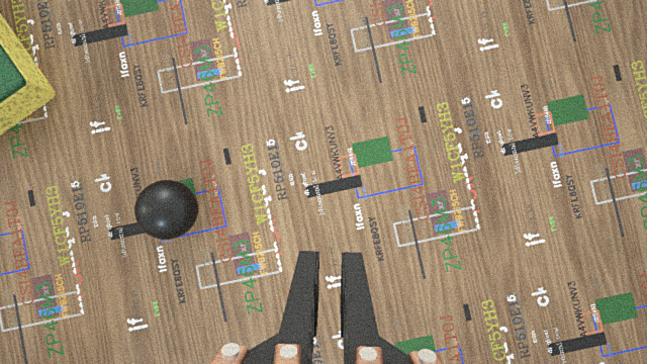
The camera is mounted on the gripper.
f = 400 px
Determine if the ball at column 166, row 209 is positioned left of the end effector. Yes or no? Yes.
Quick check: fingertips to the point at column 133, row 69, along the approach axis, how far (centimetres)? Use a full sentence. For the fingertips to be even with the point at column 133, row 69, the arm must advance 18.4 cm.
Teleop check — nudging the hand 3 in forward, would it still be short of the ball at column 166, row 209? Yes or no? Yes.
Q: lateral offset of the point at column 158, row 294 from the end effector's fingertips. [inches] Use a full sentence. The arm's lateral step to align the jaws with the point at column 158, row 294 is 5.2 in left.
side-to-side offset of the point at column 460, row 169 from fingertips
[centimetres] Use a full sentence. Laterally, the point at column 460, row 169 lies away from the gripper tips by 9.8 cm right.
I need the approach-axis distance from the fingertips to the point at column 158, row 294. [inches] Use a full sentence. The point at column 158, row 294 lies ahead of the gripper tips, along the gripper axis, by 4.6 in.
